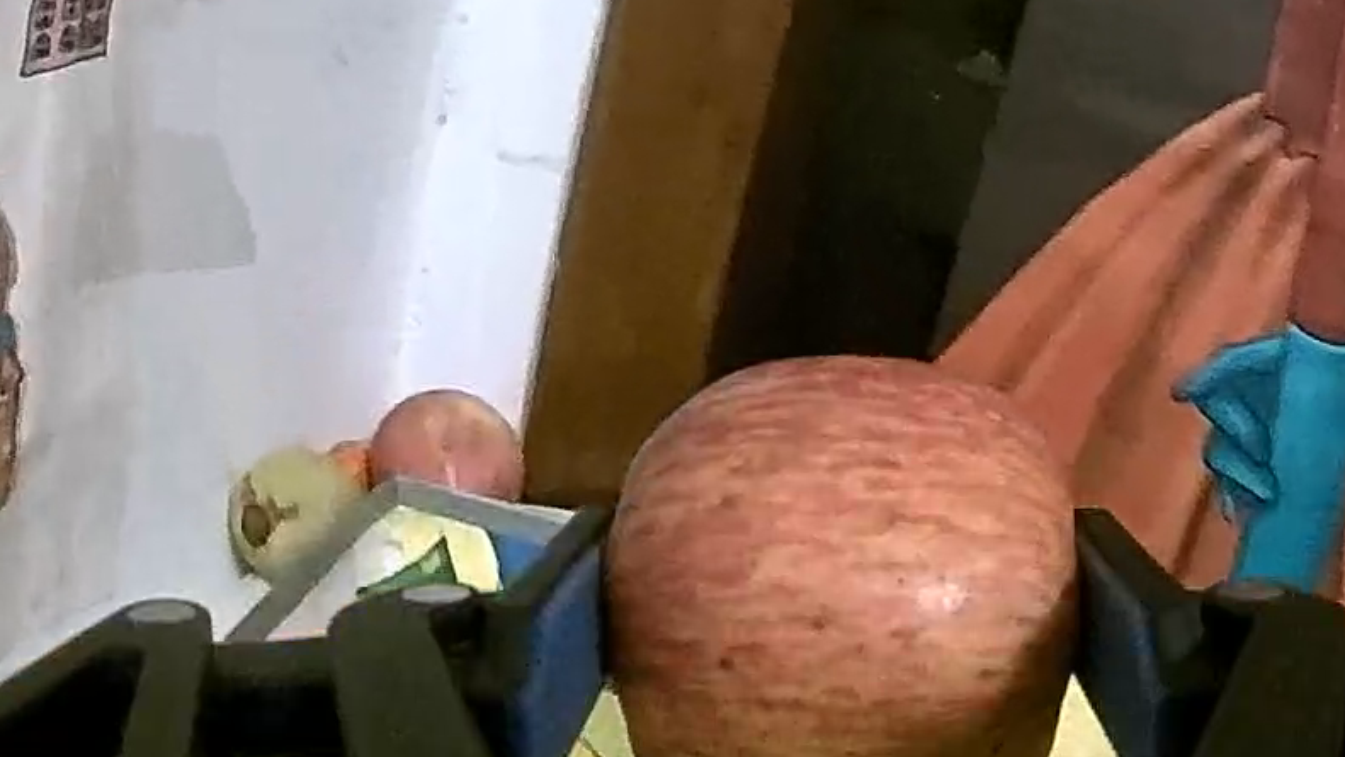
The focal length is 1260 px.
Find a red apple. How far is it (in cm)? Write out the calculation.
Position in the image: (834, 550)
Opposite edges: (608, 621), (1074, 591)
Size in pixels = sqrt((1074 - 608)^2 + (621 - 591)^2) = 467 px
Physical size ≈ 4.9 cm
Depth = focal length * physical size / size in pixels = 1260 * 4.9 / 467 = 13.2 cm
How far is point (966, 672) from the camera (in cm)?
11.9
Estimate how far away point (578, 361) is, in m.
0.569
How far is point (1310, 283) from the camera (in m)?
0.752
